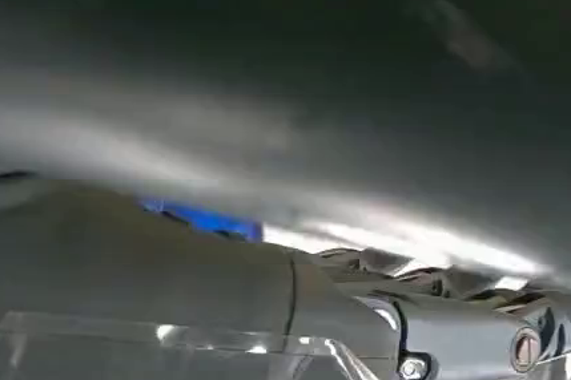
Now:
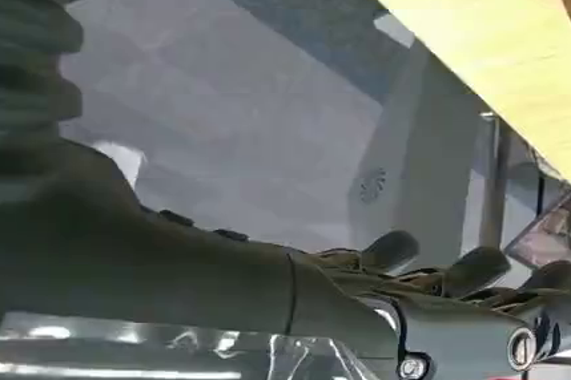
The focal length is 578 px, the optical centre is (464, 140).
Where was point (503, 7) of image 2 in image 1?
out of view
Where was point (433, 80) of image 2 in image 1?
out of view
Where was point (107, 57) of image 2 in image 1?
out of view
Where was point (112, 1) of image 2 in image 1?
out of view
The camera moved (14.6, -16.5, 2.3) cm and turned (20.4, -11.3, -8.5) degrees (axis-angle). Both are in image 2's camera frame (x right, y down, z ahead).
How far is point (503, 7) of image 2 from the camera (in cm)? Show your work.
In image 1: out of view, so can't triangulate
Estimated depth ≈ 34.1 cm
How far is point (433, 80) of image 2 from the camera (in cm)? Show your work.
In image 1: out of view, so can't triangulate
Estimated depth ≈ 132.3 cm
